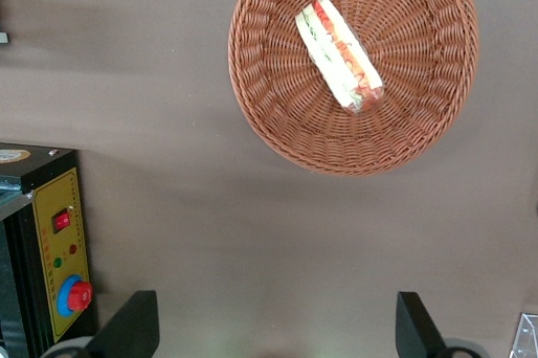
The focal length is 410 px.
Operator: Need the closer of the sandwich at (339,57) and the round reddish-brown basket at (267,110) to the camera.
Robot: I'd say the sandwich.
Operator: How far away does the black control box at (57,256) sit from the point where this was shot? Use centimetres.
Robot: Roughly 54 cm.
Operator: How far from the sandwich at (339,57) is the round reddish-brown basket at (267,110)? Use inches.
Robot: Looks like 5 in.
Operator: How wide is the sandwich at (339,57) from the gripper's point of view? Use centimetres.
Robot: Best guess: 5 cm.
